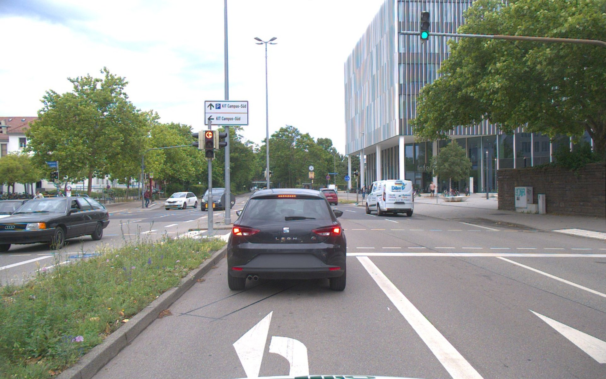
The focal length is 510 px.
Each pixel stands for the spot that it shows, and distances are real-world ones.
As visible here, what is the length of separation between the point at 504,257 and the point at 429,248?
2011 millimetres

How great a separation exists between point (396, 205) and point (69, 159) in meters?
30.0

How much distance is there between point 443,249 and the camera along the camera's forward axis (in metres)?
12.4

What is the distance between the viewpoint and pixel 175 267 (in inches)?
335

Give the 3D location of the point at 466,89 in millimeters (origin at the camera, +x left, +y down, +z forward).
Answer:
(-6996, -4070, 22470)

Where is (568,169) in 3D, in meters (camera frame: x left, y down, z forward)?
(-12.47, -0.77, 24.38)

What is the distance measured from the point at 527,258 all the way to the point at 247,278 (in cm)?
663

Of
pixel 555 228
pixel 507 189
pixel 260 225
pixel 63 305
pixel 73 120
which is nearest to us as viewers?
pixel 63 305

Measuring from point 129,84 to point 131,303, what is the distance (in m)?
48.3

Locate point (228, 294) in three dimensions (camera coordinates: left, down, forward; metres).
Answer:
(1.10, 1.44, 7.14)

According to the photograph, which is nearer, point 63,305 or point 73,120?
point 63,305

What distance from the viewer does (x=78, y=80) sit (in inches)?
1850

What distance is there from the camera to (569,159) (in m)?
23.8

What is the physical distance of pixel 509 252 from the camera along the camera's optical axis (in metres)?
11.6

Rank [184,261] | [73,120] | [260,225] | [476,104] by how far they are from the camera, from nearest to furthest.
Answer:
[260,225] < [184,261] < [476,104] < [73,120]

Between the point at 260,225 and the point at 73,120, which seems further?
the point at 73,120

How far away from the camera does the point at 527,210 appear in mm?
27177

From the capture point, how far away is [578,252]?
12015 millimetres

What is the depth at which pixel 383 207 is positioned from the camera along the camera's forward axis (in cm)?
2832

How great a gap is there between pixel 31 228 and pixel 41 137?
33.6 m

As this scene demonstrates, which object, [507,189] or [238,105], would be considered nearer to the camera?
[238,105]

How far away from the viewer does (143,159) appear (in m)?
52.8

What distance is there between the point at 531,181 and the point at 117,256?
2403cm
